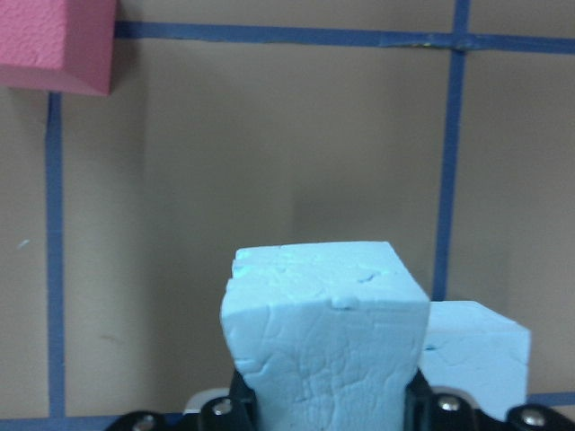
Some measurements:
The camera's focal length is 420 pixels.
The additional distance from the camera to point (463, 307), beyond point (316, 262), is 4.7 inches.
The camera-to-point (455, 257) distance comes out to 10.8 inches.
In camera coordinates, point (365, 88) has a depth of 9.9 inches.
